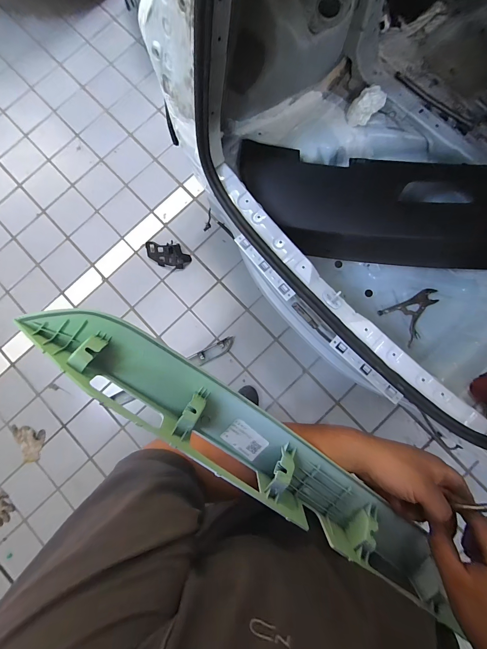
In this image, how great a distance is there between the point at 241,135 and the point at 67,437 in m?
1.599

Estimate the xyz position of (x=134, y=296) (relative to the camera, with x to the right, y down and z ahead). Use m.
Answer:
(-0.587, -0.150, 1.539)

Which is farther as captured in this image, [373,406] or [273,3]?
[373,406]

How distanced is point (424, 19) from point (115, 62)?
163.3 cm

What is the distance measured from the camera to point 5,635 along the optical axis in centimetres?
14.7

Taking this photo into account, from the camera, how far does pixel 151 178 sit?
1.604 m

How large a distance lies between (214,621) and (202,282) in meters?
1.401

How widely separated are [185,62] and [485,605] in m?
1.053

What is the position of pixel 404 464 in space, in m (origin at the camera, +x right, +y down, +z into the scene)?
(0.176, 0.153, 0.314)

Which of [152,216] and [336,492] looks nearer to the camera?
[336,492]

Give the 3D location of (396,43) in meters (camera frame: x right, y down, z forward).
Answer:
(0.562, -1.033, 1.055)

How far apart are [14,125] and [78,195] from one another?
2.102 ft

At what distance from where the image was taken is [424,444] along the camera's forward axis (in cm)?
141.9

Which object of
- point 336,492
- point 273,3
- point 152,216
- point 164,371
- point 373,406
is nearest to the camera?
point 164,371

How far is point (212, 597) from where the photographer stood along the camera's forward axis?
19.7 cm

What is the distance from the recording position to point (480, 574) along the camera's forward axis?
0.275 meters

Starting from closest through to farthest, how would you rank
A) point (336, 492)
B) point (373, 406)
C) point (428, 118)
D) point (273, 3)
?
point (336, 492)
point (273, 3)
point (428, 118)
point (373, 406)

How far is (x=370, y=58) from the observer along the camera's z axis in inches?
39.62

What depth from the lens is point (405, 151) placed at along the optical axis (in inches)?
40.92

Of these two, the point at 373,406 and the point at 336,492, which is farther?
the point at 373,406

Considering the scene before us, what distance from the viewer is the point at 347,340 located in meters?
0.824

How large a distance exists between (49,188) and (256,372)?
1.547 m

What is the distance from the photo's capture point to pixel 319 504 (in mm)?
344
